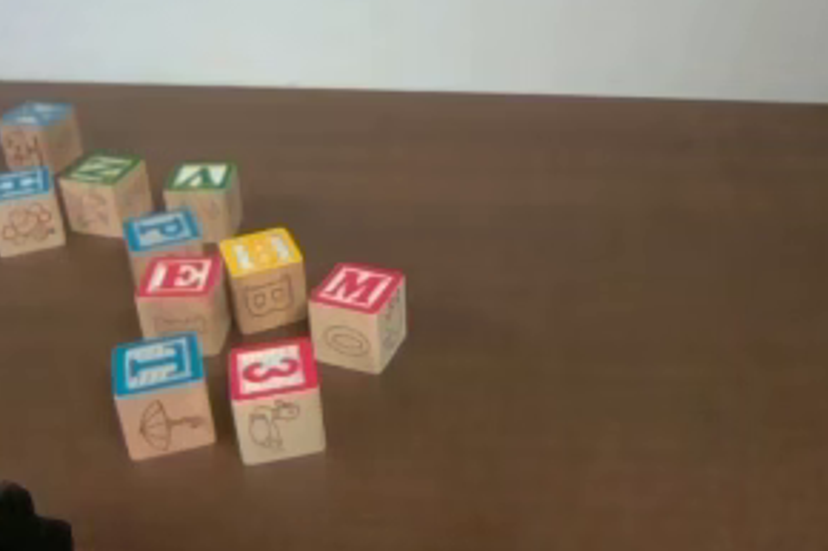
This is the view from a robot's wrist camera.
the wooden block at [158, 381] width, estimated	1.2in.
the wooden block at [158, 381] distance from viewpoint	12.9in.
